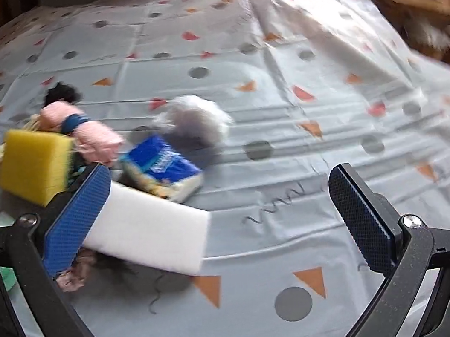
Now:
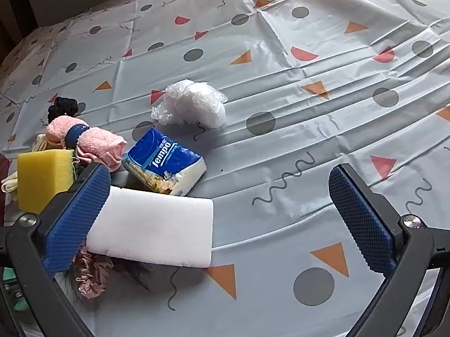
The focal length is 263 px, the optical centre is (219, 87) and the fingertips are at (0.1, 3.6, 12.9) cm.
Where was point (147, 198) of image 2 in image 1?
[147, 202]
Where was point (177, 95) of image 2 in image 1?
[184, 108]
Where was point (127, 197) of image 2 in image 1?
[129, 197]
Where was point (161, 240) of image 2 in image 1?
[155, 244]
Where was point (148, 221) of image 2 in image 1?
[145, 224]
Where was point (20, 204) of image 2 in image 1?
[1, 181]
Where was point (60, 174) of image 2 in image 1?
[55, 161]
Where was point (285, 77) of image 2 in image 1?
[285, 112]
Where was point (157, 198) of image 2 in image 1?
[156, 203]
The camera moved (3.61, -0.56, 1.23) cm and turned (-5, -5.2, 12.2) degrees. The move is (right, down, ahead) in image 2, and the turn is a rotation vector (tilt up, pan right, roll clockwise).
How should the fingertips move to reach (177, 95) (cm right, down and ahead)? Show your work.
Match in image 1: (184, 108)
Lens distortion: small
With the camera's turn undone = (184, 108) rotated by (5, 5.2, -12.2) degrees = (211, 89)
Shift in x = 211 - 177 = 34 px
Pixels from centre = 211 - 219 = -8 px
Depth = (focal length · move right - pixels from centre · move ahead) / shift = (263 · 3.61 - (-8) · 1.23) / 34 = (949.43 - (-9.84)) / 34 = 959.27 / 34 = 28.2 cm
Right of the camera = (x - centre x) · depth / focal length = (177 - 219) · 28.2 / 263 = -4.5 cm
Down from the camera = (y - centre y) · depth / focal length = (95 - 87) · 28.2 / 263 = 0.9 cm
Offset = (right, down, depth) - fingertips = (-4.5, 0.9, 28.2) - (0.1, 3.6, 12.9) = (-4.6, -2.7, 15.3) cm
If I closed now, would that point be between the fingertips? no
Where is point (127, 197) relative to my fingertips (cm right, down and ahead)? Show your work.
Match in image 1: (129, 197)
Lens distortion: too large to triangulate
Estimated depth ≈ 17.8 cm
Right of the camera ≈ -6.9 cm
Down from the camera ≈ 8.3 cm
Offset = (right, down, depth) - fingertips = (-6.9, 8.3, 17.8) - (0.1, 3.6, 12.9) = (-7.0, 4.7, 4.9) cm
If I closed now, would that point be between the fingertips? no
